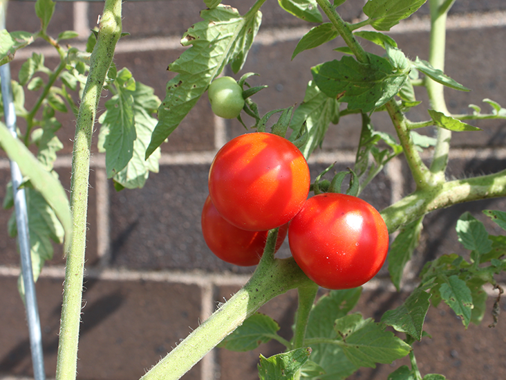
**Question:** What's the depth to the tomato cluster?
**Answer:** 20.9 cm

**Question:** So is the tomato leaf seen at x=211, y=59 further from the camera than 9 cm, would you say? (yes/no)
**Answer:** yes

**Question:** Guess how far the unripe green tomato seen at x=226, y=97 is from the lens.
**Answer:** 21.9 cm

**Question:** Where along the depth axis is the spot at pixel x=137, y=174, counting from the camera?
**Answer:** 26.2 cm

